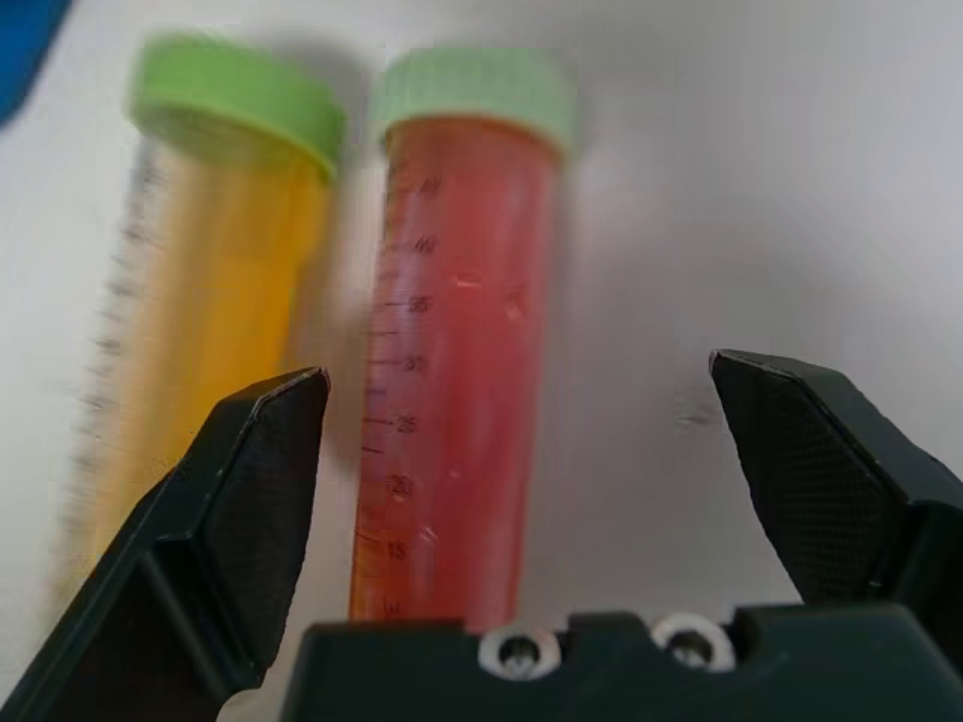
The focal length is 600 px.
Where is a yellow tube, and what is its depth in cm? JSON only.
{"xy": [211, 303], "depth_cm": 10.4}
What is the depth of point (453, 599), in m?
0.093
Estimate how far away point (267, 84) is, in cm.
9.8
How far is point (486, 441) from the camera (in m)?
0.095
